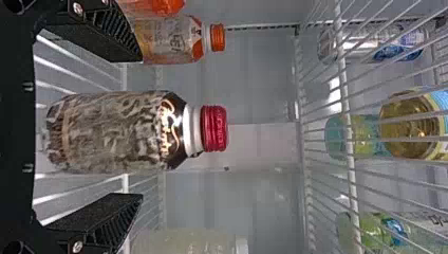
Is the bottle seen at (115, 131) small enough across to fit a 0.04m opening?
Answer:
nope
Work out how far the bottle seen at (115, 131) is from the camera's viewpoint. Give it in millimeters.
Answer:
Somewhere near 160mm.
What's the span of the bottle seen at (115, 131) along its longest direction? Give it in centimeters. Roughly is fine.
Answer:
13cm or so.
